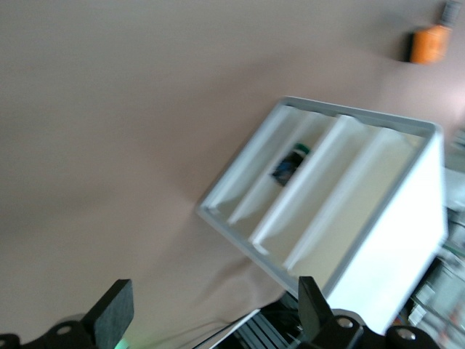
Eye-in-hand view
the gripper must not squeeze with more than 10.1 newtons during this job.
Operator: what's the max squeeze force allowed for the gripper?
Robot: the limit is 10.1 newtons.
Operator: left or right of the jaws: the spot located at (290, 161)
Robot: right
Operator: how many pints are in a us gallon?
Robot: 8 pints
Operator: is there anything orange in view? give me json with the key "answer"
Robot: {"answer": "yes"}
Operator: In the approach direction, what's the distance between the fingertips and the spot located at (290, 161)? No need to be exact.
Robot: 33 cm
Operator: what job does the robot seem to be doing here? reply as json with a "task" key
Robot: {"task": "picking up or placing a small dark item in a divided white bin"}
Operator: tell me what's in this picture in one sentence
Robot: a white bin with a grey rim and long dividers sits on a beige surface with a small dark item inside, while black gripper fingers show at the bottom and an orange and black object lies at the top right.
